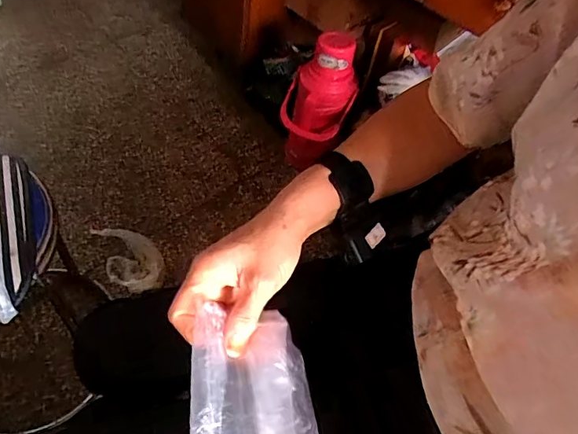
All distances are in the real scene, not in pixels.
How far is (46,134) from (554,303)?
1.40m

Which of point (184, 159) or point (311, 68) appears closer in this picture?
point (311, 68)

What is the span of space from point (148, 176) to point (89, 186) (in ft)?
0.55

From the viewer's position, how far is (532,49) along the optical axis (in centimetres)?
32.5

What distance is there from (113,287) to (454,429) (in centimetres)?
86.0

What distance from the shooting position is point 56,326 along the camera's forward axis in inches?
38.63

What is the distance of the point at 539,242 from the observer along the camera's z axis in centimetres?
29.4

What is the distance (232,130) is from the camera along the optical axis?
1398 millimetres

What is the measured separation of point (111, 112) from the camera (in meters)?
1.39

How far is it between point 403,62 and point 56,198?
3.388 feet

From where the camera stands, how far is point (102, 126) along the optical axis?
1.35 meters

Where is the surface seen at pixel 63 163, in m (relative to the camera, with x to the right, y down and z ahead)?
(-0.657, -0.156, 1.233)

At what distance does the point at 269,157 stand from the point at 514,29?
3.434 ft

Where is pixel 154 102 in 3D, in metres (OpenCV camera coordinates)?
(-0.451, -0.381, 1.433)

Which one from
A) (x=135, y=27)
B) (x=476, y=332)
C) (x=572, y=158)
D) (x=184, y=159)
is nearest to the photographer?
(x=572, y=158)

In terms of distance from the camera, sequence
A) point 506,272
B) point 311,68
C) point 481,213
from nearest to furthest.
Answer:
1. point 506,272
2. point 481,213
3. point 311,68

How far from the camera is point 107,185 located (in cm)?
122.2

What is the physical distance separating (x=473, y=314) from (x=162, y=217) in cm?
98.4

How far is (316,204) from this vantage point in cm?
38.2

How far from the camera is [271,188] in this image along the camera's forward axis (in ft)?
4.27

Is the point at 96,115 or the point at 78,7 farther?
the point at 78,7

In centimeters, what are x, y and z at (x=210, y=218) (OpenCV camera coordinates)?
(-22.0, 0.5, 122.6)

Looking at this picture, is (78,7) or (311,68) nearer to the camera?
(311,68)
